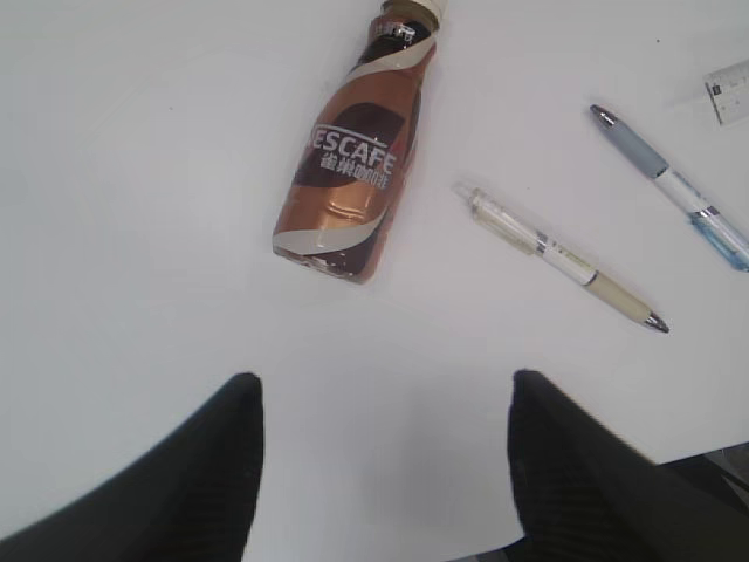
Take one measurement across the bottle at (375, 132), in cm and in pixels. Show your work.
Physical span ≈ 5.1 cm
Edges: (321, 114), (414, 146)
Span in pixels = √((414 - 321)² + (146 - 114)²) = 98 px
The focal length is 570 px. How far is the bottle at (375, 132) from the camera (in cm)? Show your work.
Depth = focal length · physical span / span in pixels = 570 · 5.1 / 98 = 29.7 cm
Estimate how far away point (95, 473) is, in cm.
34.2
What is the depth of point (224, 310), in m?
0.344
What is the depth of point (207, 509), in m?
0.087
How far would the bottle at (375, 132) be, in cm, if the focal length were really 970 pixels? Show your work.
Depth = focal length · physical span / span in pixels = 970 · 5.1 / 98 = 50.5 cm
